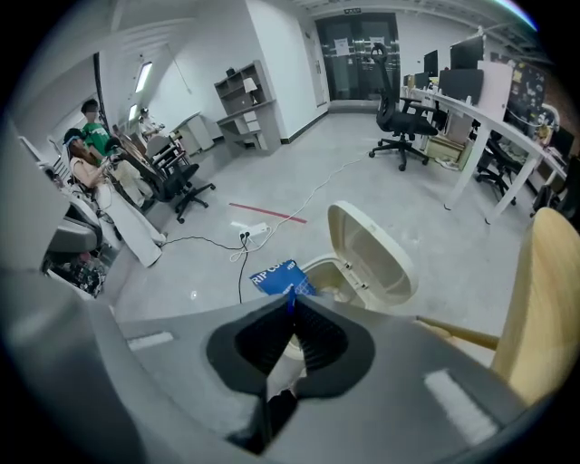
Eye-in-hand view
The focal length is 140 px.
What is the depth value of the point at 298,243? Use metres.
0.895
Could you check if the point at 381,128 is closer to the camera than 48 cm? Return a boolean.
False
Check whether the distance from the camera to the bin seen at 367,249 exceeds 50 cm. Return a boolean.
False
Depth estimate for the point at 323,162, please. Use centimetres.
142.0
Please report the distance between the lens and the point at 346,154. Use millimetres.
1435
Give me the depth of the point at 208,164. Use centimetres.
208.4
